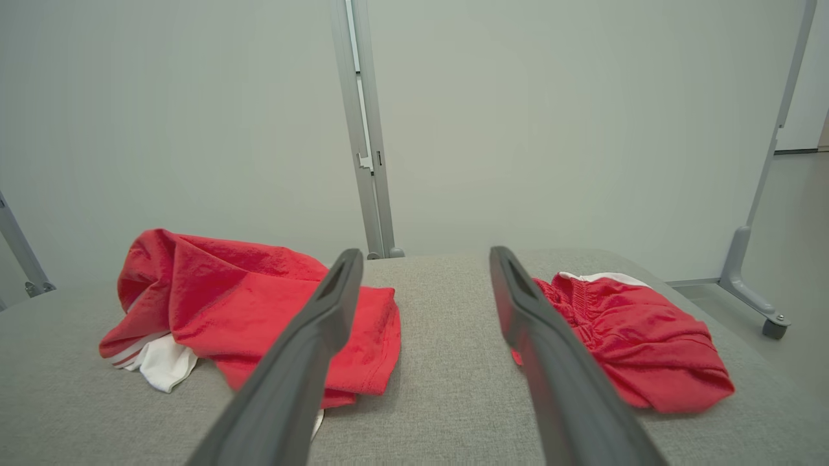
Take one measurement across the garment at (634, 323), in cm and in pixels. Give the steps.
Actual size ≈ 15.3 cm
Endpoints: (597, 274), (701, 411)
Size in pixels = sqrt((701 - 597)^2 + (411 - 274)^2) = 172 px
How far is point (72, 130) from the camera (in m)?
0.750
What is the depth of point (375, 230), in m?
0.847
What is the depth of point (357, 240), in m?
0.849
